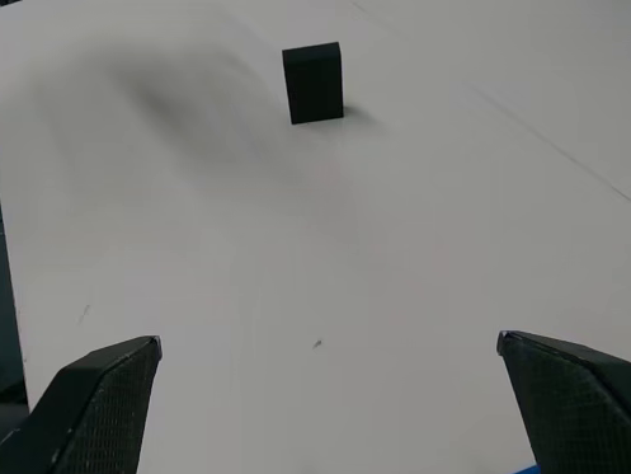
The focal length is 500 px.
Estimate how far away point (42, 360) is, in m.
0.322
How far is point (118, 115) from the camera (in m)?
0.447
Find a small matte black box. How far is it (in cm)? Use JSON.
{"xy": [314, 73], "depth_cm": 36.6}
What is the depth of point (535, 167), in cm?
34.1
